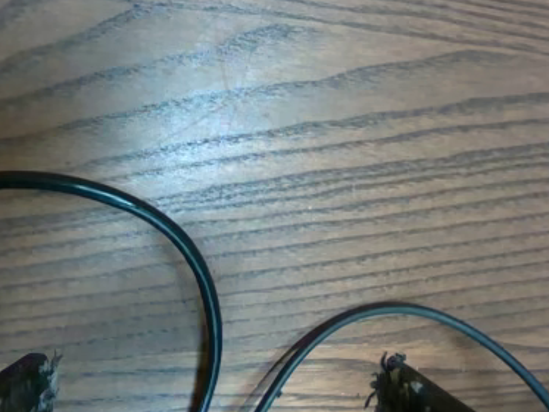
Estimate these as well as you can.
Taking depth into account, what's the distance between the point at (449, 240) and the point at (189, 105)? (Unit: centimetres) About 11.9 centimetres
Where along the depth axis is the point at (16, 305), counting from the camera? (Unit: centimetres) About 14.7 centimetres
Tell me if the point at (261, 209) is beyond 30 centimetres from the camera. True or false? False
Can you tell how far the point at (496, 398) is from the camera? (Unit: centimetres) About 22.3 centimetres
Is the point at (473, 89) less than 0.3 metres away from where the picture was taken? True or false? True
